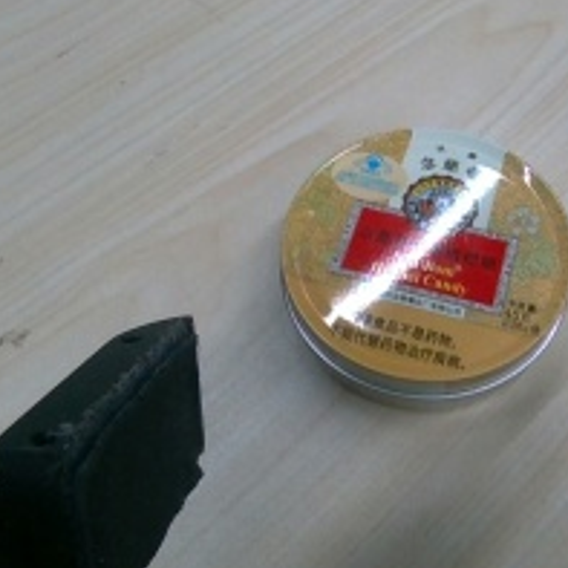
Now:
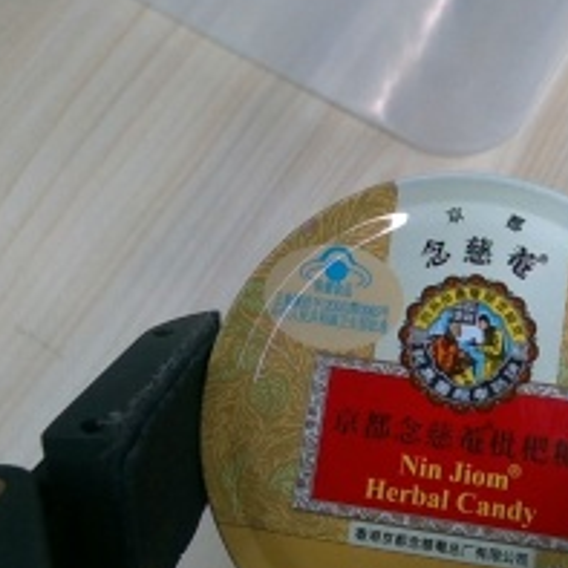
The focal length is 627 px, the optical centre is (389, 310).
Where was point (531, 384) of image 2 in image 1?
moved
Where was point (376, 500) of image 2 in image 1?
moved
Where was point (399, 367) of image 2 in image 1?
moved
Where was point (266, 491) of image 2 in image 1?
moved
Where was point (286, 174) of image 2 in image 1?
out of view
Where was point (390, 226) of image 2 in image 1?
moved
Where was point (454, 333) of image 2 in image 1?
moved
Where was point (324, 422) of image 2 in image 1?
moved
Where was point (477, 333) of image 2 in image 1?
moved
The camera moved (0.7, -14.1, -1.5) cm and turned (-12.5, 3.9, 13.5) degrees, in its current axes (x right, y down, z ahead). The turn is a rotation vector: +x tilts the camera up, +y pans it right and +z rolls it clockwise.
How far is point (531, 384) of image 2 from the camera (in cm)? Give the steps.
In image 1: it moved, so can't triangulate
Depth: about 7.6 cm
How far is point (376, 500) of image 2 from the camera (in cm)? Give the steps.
In image 1: it moved, so can't triangulate
Depth: about 7.6 cm
